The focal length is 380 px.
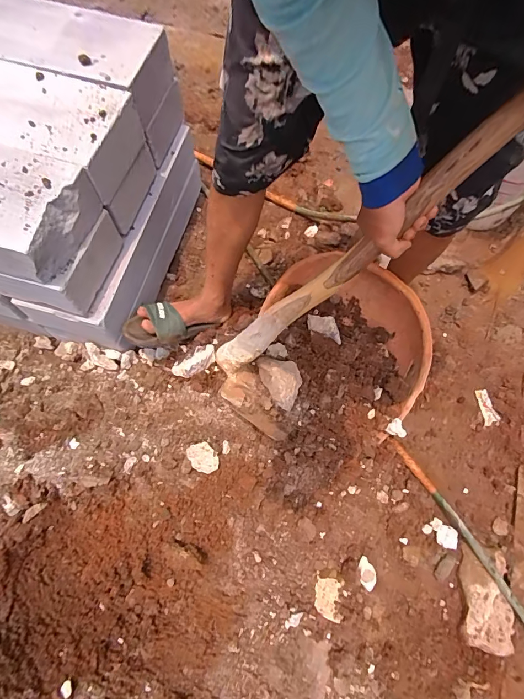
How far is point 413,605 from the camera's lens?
32.49 inches

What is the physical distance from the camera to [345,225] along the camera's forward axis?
1230 mm

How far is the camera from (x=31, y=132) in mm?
746

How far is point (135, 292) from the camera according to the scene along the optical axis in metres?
0.947

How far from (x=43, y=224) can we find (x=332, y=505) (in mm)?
801

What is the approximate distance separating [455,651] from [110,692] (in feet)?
2.431

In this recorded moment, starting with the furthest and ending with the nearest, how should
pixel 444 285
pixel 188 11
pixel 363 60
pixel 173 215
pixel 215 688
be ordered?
1. pixel 188 11
2. pixel 444 285
3. pixel 173 215
4. pixel 215 688
5. pixel 363 60

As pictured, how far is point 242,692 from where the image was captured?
0.628m

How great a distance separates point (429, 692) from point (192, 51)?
2.398 meters

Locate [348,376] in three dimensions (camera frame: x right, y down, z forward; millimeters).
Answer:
(205, 66, 871)

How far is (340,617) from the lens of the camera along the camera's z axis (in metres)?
0.777

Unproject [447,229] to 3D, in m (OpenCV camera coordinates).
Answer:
(0.323, -0.205, 0.652)

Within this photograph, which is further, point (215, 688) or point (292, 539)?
point (292, 539)

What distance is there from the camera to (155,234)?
3.266ft

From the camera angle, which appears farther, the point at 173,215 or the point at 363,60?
the point at 173,215

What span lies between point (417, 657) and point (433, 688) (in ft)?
0.226

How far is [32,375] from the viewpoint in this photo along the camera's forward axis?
0.925 metres

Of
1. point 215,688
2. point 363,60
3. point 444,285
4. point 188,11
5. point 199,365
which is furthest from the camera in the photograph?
point 188,11

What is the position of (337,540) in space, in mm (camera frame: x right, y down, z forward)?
(177, 446, 838)

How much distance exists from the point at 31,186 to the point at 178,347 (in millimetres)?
447

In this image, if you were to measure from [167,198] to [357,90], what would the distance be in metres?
0.730

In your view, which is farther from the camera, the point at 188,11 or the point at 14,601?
the point at 188,11

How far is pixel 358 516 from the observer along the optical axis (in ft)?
2.852
